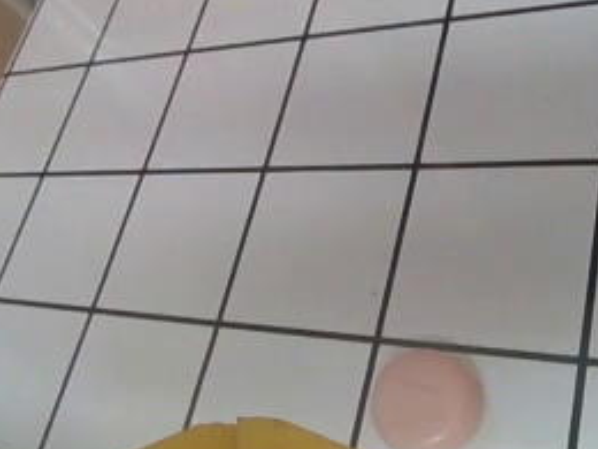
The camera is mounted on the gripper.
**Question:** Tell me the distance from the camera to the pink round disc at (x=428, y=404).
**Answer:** Approximately 41.9 cm.

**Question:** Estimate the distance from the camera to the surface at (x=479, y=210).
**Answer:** Close to 47.3 cm.

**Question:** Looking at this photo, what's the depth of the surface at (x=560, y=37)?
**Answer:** Around 49.8 cm.

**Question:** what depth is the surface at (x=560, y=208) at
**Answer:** 45.2 cm from the camera.

